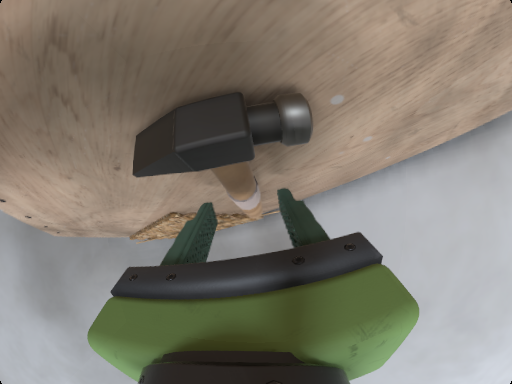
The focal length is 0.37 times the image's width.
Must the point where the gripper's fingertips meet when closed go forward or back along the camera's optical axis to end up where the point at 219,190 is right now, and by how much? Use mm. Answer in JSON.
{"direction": "forward", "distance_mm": 62}

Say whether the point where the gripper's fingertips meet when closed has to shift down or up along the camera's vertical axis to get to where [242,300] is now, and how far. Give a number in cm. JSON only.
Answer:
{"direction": "down", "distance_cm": 1.8}

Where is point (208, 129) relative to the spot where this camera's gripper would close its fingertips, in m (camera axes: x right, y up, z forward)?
(-0.012, 0.043, -0.103)

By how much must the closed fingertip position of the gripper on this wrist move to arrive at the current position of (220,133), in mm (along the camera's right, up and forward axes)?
(-6, 40, -104)

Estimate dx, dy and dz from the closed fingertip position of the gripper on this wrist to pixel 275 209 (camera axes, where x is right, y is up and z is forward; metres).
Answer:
(0.060, -0.031, 0.310)

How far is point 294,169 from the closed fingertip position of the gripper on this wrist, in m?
0.075

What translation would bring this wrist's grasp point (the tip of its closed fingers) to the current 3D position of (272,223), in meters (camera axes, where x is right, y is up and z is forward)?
(0.053, -0.069, 0.316)

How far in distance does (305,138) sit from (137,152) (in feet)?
0.310

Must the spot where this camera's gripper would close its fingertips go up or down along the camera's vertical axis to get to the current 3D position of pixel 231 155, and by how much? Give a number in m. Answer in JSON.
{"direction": "up", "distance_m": 0.033}

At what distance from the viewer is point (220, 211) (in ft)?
1.258

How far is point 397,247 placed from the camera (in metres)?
0.264

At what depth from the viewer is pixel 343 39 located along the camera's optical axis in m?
0.060

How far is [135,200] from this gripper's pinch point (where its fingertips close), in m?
0.156

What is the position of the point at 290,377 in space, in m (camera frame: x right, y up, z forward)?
(0.007, -0.036, 0.024)

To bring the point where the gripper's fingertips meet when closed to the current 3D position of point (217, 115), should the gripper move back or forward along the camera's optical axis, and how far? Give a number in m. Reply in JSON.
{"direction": "back", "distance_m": 0.101}

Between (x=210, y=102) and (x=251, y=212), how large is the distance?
0.198 m

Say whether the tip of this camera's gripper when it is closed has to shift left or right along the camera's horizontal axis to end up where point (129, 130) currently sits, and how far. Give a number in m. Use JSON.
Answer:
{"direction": "left", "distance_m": 0.068}

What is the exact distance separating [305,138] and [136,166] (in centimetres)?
9.4

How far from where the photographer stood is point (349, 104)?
0.110 m

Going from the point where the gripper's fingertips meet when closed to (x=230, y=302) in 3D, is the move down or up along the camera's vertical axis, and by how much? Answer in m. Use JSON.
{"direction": "down", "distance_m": 0.019}
